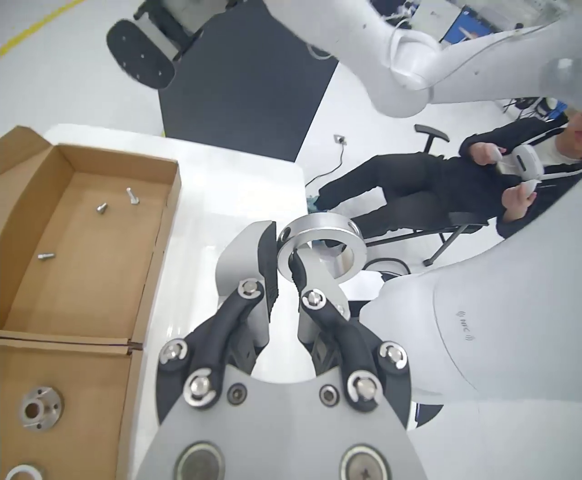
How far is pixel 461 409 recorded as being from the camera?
1150 mm

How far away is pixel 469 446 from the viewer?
1.064 m

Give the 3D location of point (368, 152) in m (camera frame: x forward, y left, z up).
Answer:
(2.030, -0.804, 0.853)

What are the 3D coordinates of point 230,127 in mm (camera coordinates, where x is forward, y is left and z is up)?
(1140, 285, 613)

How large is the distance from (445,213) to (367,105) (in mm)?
2157

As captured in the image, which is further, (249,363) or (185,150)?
(185,150)

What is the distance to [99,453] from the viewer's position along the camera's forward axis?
0.245m

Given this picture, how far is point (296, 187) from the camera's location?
21.88 inches

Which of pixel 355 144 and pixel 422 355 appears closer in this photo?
pixel 422 355

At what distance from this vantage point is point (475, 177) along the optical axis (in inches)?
35.21

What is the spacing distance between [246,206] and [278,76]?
75.7 centimetres

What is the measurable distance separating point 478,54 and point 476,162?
2.720ft

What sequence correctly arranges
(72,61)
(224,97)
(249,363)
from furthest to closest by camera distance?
(72,61)
(224,97)
(249,363)

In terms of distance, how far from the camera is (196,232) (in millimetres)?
427

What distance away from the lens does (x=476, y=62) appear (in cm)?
27.4

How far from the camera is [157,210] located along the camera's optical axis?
0.420 m

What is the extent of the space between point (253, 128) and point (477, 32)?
737.5 cm
